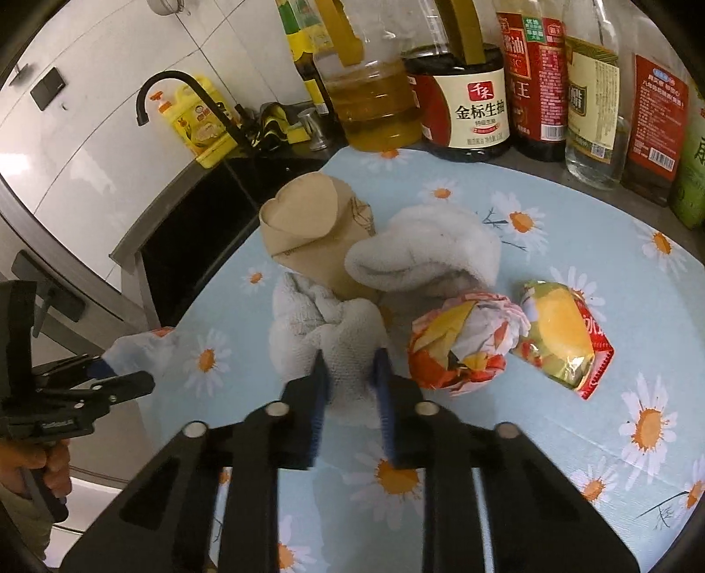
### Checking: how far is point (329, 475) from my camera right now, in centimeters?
13.1 centimeters.

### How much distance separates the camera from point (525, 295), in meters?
0.125 meters.

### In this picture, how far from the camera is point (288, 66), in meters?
0.367 meters.

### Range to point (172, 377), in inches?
8.7 inches.

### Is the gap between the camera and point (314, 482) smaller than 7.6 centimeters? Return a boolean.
False

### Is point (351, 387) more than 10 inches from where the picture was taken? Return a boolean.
False

